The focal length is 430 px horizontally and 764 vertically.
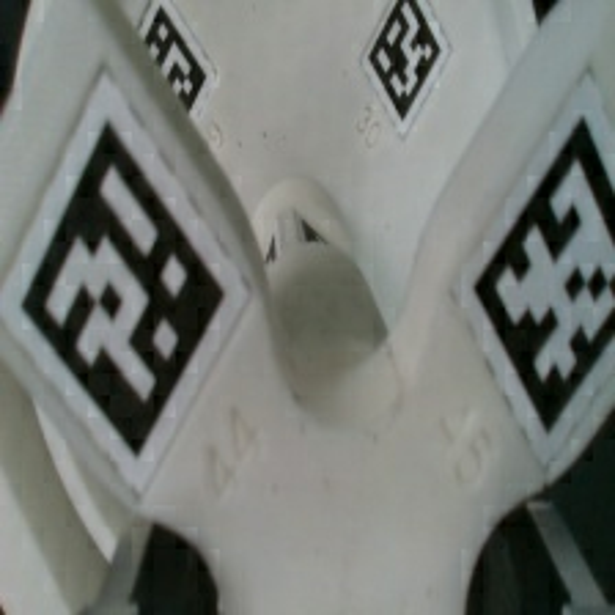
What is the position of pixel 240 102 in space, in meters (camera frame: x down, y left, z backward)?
(-0.041, 0.026, -0.159)

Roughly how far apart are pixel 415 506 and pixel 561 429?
2.4 cm

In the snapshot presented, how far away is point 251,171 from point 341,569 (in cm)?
10.8

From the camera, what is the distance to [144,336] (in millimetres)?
61

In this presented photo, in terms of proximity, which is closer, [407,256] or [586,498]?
[407,256]

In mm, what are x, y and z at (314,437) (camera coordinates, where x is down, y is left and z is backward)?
(12, 0, -69)

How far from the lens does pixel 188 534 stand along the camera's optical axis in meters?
0.071

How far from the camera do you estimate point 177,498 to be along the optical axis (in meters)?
0.068

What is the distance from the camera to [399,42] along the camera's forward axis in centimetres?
16.1

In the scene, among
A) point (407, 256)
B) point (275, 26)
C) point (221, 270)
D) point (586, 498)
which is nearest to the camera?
point (221, 270)

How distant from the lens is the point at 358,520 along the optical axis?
0.074 m

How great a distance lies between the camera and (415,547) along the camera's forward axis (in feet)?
0.248

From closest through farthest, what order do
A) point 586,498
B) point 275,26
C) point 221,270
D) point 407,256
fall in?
point 221,270
point 275,26
point 407,256
point 586,498

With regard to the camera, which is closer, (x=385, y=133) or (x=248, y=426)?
(x=248, y=426)

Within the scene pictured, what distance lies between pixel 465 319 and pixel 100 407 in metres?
0.054

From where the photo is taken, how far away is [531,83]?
0.198 ft

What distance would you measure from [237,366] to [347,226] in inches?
4.47

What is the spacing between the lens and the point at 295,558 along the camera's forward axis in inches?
2.94

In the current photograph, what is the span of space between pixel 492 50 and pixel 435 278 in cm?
12.3

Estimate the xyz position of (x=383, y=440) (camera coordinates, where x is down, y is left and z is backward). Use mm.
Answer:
(13, -12, -71)

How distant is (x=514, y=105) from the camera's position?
0.201 ft

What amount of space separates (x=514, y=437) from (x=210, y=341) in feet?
0.162

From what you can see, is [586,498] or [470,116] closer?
[470,116]
